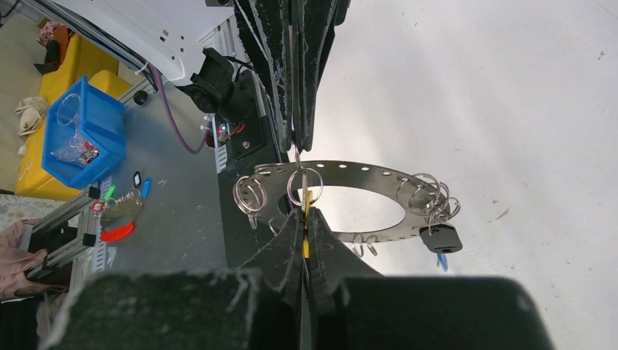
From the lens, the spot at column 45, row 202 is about 220.0 cm away.
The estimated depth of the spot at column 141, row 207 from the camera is 68.1 cm.
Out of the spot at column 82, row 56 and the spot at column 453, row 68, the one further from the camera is the spot at column 82, row 56.
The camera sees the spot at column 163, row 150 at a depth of 71.4 cm.
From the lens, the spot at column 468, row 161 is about 38.6 cm away.
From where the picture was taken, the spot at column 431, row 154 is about 41.2 cm away.
